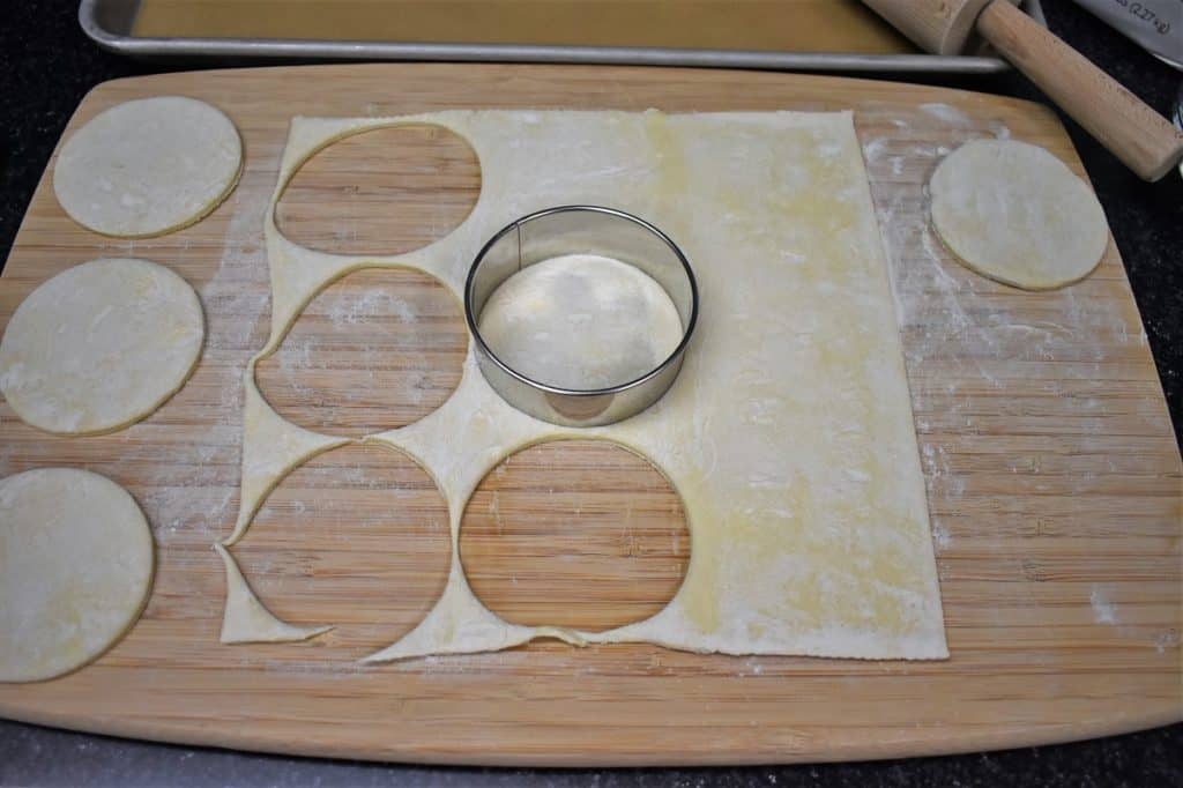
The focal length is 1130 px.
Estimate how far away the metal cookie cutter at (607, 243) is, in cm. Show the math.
Edges: (464, 313), (698, 313)
Actual span across the view ≈ 9.7 cm
Apparent span = 698 − 464 = 234 px
Depth = focal length × actual span ÷ apparent span = 1130 × 9.7 ÷ 234 = 46.8 cm
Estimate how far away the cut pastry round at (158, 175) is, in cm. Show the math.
Edges: (52, 166), (241, 166)
Actual span across the view ≈ 8.3 cm
Apparent span = 241 − 52 = 189 px
Depth = focal length × actual span ÷ apparent span = 1130 × 8.3 ÷ 189 = 49.6 cm
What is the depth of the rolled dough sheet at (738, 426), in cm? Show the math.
Edges: (243, 389), (909, 389)
Actual span across the view ≈ 26.8 cm
Apparent span = 909 − 243 = 666 px
Depth = focal length × actual span ÷ apparent span = 1130 × 26.8 ÷ 666 = 45.5 cm
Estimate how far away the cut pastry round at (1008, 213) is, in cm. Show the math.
Edges: (929, 216), (1106, 217)
Actual span across the view ≈ 7.8 cm
Apparent span = √((1106 − 929)² + (217 − 216)²) = 177 px
Depth = focal length × actual span ÷ apparent span = 1130 × 7.8 ÷ 177 = 49.8 cm
